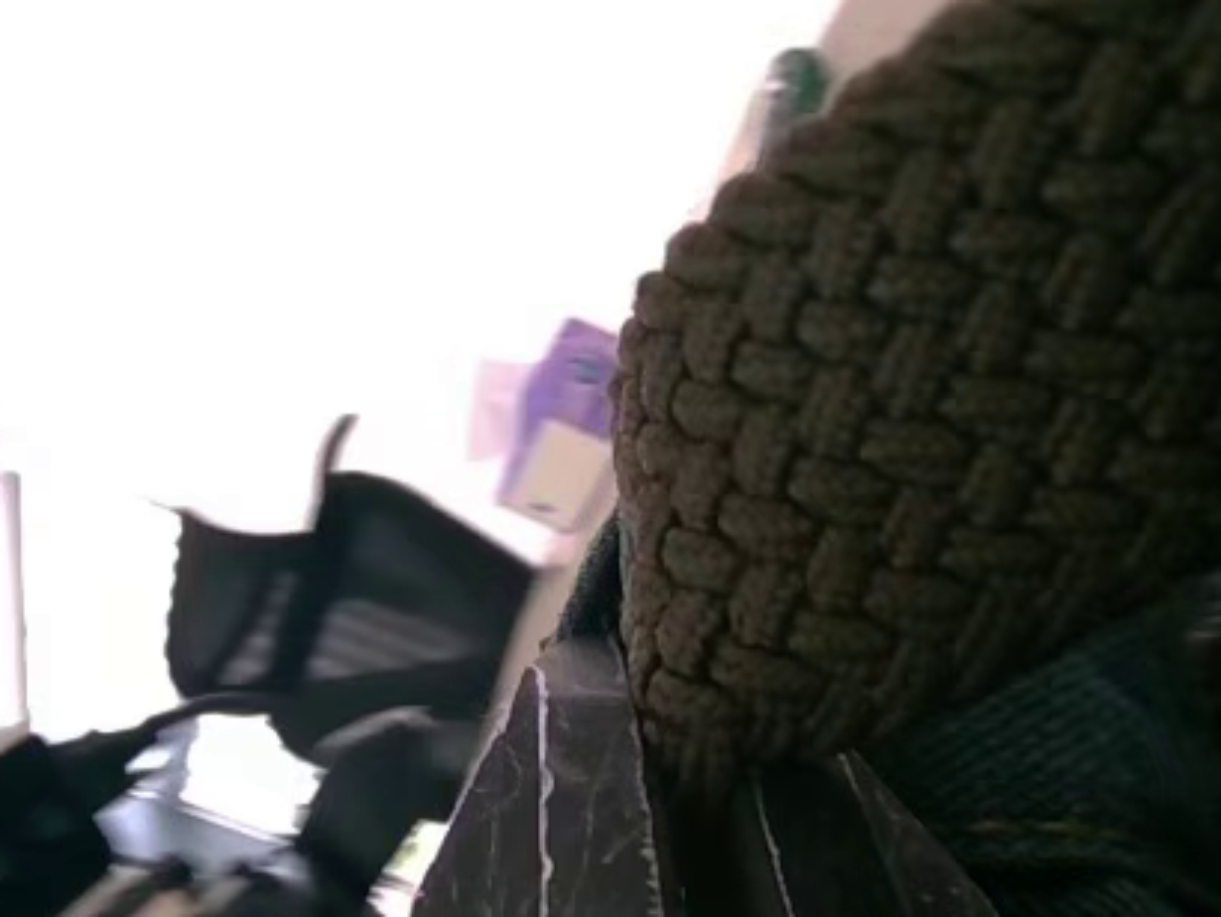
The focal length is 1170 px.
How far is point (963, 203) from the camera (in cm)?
6.3
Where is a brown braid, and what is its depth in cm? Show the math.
Location: (1142, 272)
Opposite edges: (951, 14), (1220, 562)
Span in the image = sqrt((1220 - 951)^2 + (562 - 14)^2) = 610 px
Real span ≈ 3.4 cm
Depth = focal length * real span / span in the image = 1170 * 3.4 / 610 = 6.5 cm
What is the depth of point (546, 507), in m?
0.855
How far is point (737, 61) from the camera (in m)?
0.890
